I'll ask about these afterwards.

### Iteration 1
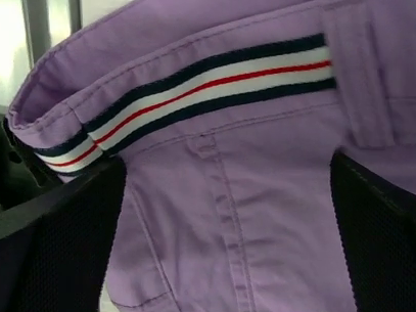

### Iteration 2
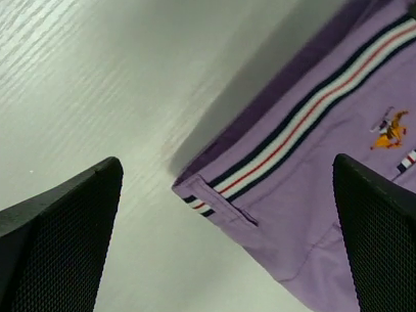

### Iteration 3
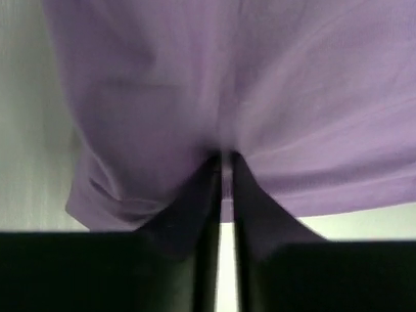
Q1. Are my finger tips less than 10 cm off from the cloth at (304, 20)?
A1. Yes.

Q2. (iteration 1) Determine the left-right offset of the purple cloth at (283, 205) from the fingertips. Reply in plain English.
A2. Seen from the wrist camera, the purple cloth at (283, 205) is offset from the fingertips by 2.6 cm to the right.

